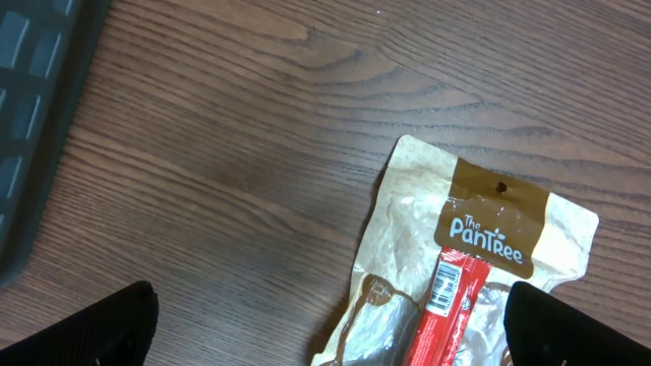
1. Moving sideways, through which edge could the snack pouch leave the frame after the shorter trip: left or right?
right
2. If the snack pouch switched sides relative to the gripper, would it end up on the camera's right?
no
